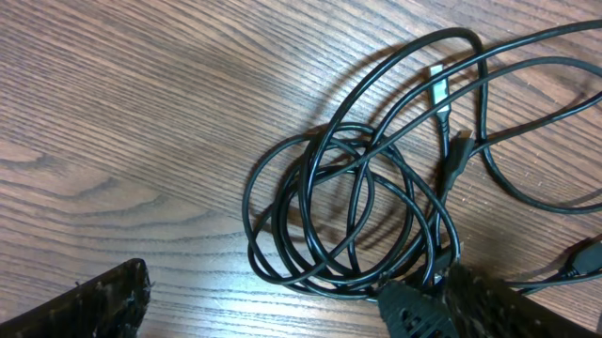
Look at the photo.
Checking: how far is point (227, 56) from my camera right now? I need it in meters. 0.177 m.
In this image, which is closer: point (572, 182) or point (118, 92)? Point (118, 92).
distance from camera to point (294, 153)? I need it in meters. 0.192 m.
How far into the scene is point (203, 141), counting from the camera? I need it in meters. 0.185 m.
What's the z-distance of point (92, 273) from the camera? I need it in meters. 0.195 m.
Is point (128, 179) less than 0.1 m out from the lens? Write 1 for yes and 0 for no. 0
